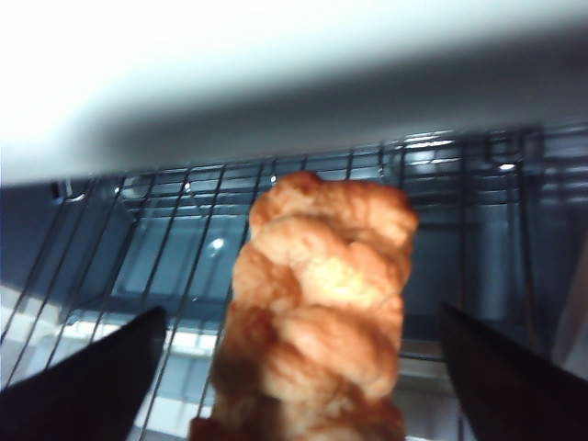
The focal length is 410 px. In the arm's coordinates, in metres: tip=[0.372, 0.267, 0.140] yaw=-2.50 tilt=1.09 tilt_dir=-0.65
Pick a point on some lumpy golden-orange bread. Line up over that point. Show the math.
Lumpy golden-orange bread: pixel (305, 365)
Going straight down, the gripper lands at: (304, 318)
Gap right in the picture ≈ 0.006 m
Gap up in the picture ≈ -0.017 m
Picture right, in the arm's axes = (cos(yaw), sin(yaw)) = (cos(-2.50), sin(-2.50)) = (-0.801, -0.598)
Picture up, in the arm's axes = (-sin(yaw), cos(yaw)) = (0.598, -0.801)
Move = gap right · picture right + gap up · picture up = 0.006 · (-0.801, -0.598) + (-0.017) · (0.598, -0.801) = (-0.015, 0.010) m
Target = tip + move = (0.372, 0.267) + (-0.015, 0.010) = (0.357, 0.277) m
Length of the move = √((-0.015)² + 0.010²) = 0.018 m
Lined up already (within 0.02 m)? 0.018 < 0.02, so yes
